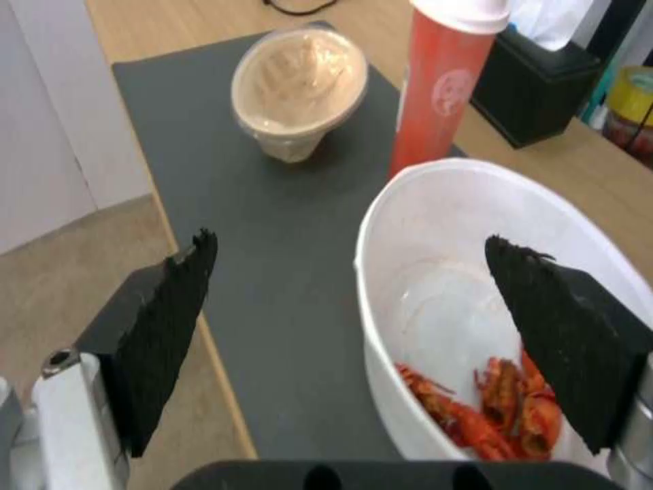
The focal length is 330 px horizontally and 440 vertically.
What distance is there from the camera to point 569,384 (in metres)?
0.09

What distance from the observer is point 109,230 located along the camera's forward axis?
50.66 inches

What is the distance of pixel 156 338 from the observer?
0.277 ft

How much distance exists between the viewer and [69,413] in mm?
61

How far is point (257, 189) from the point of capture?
15.76 inches

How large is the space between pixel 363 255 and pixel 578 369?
16.9 centimetres

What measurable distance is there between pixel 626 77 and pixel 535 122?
437mm

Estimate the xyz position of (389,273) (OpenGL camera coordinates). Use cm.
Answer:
(6.3, -2.3, -34.2)

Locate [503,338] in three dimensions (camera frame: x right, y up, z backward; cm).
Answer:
(17.7, -7.2, -33.1)

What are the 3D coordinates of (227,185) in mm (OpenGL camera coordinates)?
(-122, 53, -399)

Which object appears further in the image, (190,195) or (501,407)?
(190,195)

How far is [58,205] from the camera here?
1.24 m

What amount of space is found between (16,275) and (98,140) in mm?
452

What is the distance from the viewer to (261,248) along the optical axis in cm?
35.5

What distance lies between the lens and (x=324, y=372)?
0.29 meters

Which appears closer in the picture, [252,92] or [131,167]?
[252,92]

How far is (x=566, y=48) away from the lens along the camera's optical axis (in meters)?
0.50

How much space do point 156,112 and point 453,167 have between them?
1.284 ft

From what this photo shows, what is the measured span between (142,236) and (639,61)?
1.71 meters

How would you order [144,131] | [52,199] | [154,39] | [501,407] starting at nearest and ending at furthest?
[501,407] < [144,131] < [154,39] < [52,199]

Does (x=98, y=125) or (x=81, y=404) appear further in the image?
(x=98, y=125)

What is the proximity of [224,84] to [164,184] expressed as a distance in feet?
0.59

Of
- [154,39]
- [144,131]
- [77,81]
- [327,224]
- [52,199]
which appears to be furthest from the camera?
[52,199]
